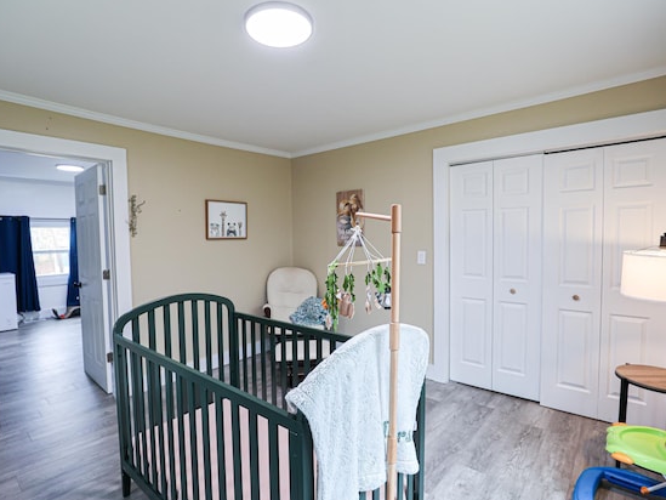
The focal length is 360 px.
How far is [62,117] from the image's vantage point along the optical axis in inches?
102

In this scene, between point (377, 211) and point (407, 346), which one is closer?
point (407, 346)

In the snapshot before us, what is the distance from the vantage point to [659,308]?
7.83 feet

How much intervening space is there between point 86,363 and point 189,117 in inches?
104

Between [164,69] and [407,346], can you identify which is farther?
[164,69]

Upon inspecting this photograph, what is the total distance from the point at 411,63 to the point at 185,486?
241 centimetres

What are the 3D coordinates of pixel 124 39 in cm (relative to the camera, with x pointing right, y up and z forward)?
(-104, 105, 173)

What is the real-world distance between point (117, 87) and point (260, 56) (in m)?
1.08

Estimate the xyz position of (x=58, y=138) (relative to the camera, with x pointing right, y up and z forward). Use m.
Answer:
(-2.06, 0.83, 2.57)

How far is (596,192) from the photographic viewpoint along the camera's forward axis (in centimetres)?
257

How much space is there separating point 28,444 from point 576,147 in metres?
4.29

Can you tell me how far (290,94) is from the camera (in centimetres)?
247

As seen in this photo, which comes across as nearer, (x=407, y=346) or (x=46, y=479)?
(x=407, y=346)

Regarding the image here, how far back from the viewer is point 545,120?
8.83 feet

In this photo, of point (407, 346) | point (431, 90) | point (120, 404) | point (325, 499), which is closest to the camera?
point (325, 499)

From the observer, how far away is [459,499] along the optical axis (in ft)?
6.05

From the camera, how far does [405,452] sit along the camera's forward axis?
4.17ft

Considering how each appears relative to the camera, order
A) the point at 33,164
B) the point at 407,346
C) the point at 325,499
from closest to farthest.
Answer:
1. the point at 325,499
2. the point at 407,346
3. the point at 33,164

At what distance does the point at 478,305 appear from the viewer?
3136 millimetres

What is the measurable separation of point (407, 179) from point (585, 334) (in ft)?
6.09

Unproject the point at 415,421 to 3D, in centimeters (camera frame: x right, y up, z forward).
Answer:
(33, -68, 143)

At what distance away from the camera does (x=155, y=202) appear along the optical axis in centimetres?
317

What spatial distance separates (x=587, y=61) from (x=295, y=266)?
3.25 meters
